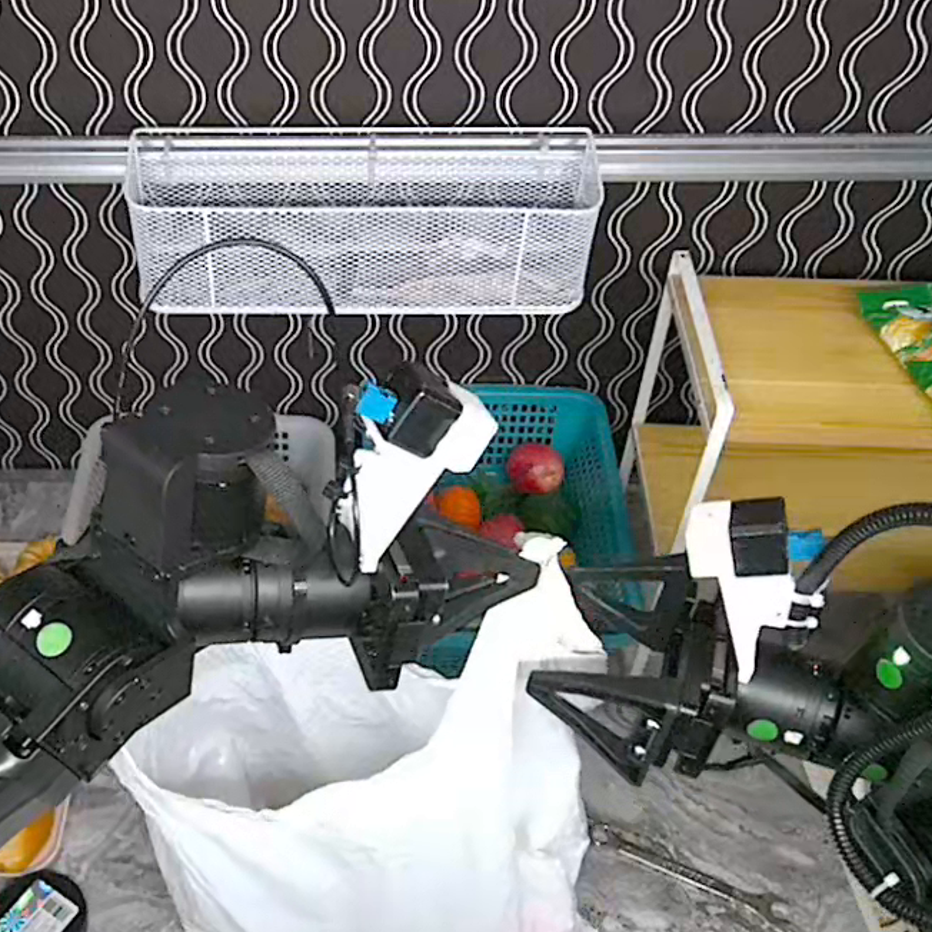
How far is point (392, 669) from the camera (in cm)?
51.0
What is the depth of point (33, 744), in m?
0.424
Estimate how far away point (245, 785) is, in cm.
90.6
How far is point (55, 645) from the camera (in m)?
0.443
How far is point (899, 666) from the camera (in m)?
0.504
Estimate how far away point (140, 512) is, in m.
0.442
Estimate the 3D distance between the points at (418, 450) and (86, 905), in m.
0.585
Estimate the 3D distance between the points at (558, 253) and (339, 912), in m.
0.559
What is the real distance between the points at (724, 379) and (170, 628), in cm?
52.8
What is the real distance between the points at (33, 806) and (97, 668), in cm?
6.8
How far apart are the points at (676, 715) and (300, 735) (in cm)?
37.0
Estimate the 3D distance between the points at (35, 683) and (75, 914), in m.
0.514
